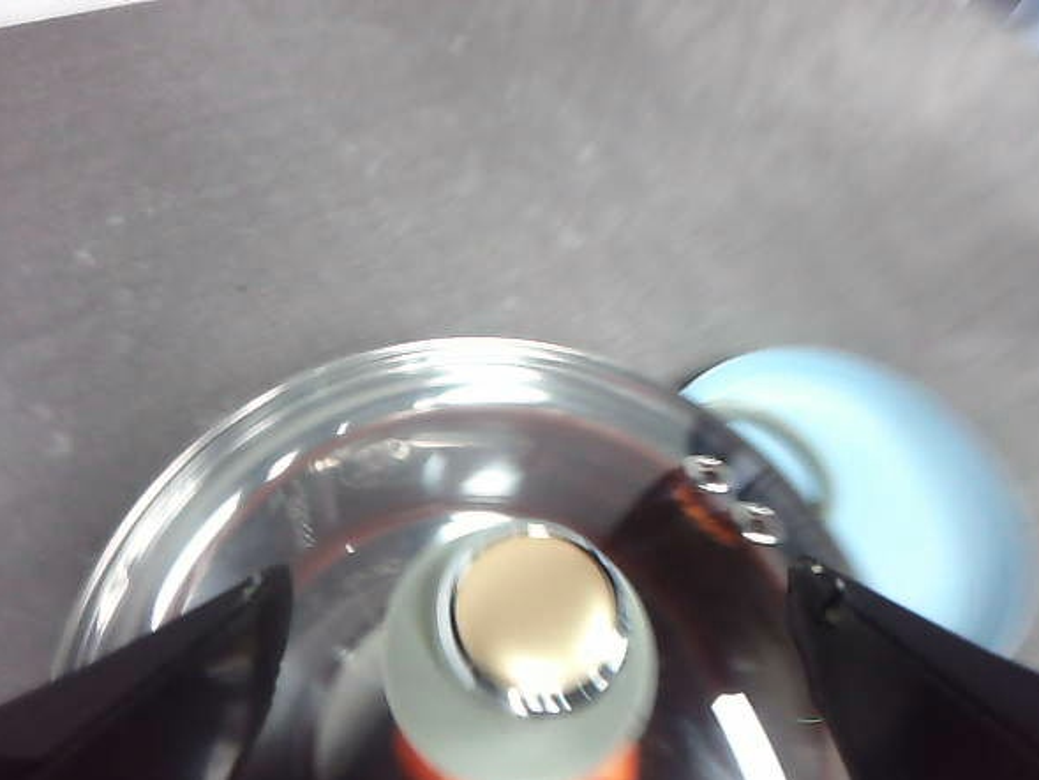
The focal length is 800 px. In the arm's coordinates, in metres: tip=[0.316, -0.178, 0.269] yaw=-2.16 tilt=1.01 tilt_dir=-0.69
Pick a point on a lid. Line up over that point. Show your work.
Lid: at (535, 551)
Where the gripper would land: (497, 759)
Error right in the image ≈ 0.006 m
Error up in the image ≈ 0.043 m
Image right, in the arm's axes = (cos(yaw), sin(yaw)) = (cos(-2.16), sin(-2.16)) = (-0.556, -0.831)
Image up, in the arm's axes = (-sin(yaw), cos(yaw)) = (0.831, -0.556)
Move = error right × image right + error up × image up = 0.006 × (-0.556, -0.831) + 0.043 × (0.831, -0.556) = (0.032, -0.029) m
New position = tip + move = (0.316, -0.178) + (0.032, -0.029) = (0.348, -0.207) m
Distance to move = √(0.032² + (-0.029)²) = 0.043 m
Lined up before moving (within 0.02 m)? 0.043 ≥ 0.02, so no
